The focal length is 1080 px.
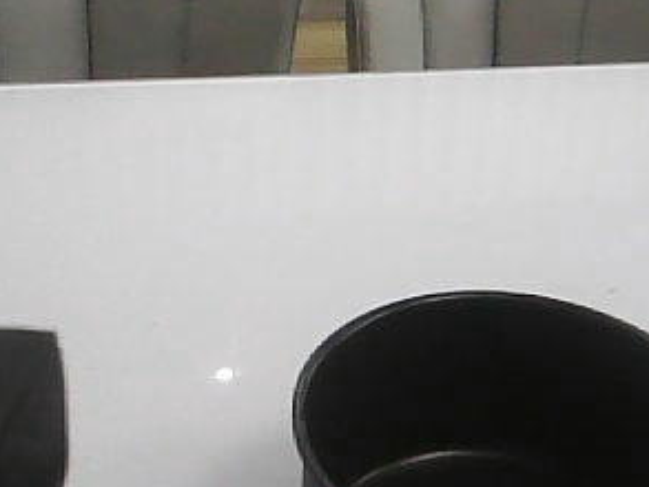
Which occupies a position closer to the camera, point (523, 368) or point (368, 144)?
point (523, 368)

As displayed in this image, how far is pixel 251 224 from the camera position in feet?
2.340

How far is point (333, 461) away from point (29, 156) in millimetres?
416

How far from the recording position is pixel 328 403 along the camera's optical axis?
0.448m

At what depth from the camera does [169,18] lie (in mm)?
1364

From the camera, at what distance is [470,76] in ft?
3.190

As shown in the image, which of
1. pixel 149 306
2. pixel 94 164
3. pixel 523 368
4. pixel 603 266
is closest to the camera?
pixel 523 368

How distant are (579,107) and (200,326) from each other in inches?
17.79

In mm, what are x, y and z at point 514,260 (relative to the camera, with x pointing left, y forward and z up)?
(-121, 684, -11)

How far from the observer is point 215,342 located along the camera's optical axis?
59.6 centimetres

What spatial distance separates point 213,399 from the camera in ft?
1.804

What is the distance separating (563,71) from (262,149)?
0.336 metres

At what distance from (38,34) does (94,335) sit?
83.7 cm

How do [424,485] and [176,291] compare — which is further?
[176,291]

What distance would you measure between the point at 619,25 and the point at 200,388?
3.378ft

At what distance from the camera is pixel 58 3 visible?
1349 millimetres

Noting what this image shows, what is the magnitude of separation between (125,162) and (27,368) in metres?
0.701

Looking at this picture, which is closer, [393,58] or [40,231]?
[40,231]

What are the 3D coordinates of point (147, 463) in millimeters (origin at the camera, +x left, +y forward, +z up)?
(79, 508, -98)

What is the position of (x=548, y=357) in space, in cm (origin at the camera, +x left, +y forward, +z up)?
(-9.8, 47.4, -5.0)

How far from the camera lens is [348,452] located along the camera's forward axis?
479 millimetres

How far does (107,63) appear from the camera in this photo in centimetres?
139.1

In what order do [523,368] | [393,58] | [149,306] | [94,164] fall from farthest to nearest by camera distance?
[393,58] → [94,164] → [149,306] → [523,368]
